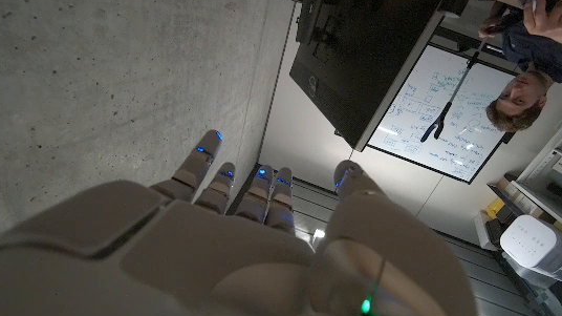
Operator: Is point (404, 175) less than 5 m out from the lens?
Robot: Yep
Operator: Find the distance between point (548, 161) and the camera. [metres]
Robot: 1.75 m
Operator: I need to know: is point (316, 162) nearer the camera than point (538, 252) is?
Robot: Nope
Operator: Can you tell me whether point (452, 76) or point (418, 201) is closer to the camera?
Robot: Point (452, 76)
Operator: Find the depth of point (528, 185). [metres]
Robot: 1.84 m
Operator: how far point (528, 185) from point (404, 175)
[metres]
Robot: 0.93 m
